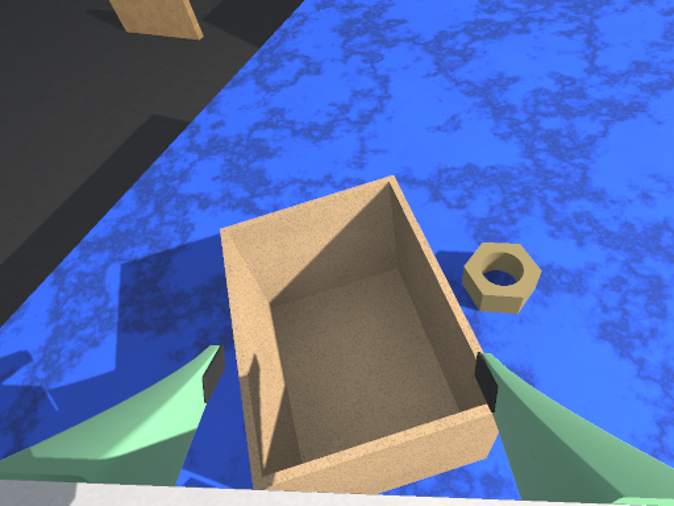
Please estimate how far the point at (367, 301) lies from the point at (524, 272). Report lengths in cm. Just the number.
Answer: 10
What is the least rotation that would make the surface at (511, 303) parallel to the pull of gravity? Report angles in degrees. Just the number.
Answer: 1
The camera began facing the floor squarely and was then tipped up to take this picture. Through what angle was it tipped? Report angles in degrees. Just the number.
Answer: 37
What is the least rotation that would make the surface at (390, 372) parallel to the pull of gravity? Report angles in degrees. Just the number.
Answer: 90
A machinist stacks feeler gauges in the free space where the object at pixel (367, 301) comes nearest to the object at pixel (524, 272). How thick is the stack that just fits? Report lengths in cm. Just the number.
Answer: 3
